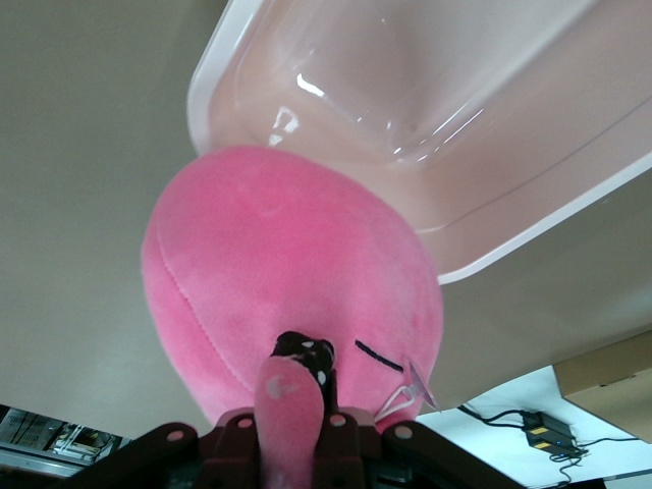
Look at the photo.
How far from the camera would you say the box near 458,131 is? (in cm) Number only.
35
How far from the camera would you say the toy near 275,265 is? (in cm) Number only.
19
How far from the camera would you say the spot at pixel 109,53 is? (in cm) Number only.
34
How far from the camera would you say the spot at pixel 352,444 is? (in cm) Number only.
10
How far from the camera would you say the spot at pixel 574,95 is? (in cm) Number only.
28
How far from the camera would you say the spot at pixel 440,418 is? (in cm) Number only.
83
